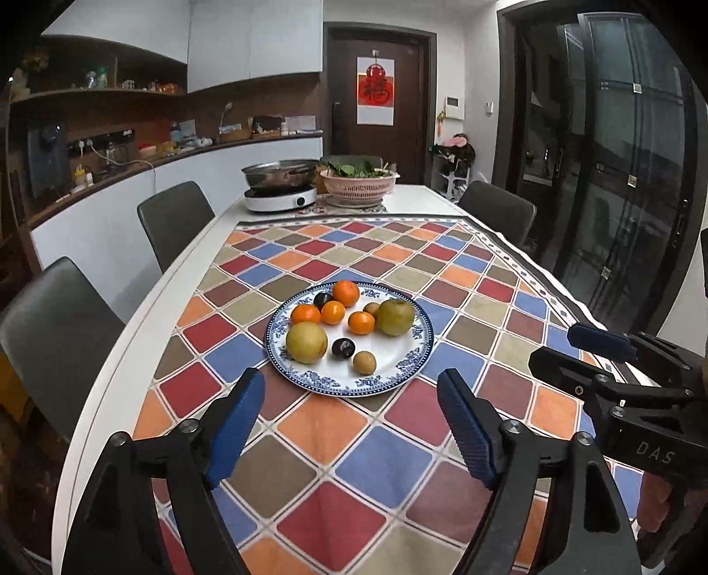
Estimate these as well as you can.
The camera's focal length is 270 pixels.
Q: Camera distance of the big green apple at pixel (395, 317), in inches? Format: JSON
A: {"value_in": 13.1}
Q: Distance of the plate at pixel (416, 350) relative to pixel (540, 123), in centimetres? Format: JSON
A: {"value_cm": 273.4}
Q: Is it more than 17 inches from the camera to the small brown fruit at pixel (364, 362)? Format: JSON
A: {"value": false}
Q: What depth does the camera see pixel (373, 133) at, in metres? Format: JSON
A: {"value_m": 2.083}
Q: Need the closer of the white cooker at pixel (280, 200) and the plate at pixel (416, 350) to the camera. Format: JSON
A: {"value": "plate"}
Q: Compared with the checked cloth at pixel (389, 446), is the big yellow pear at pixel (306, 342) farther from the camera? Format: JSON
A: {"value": true}
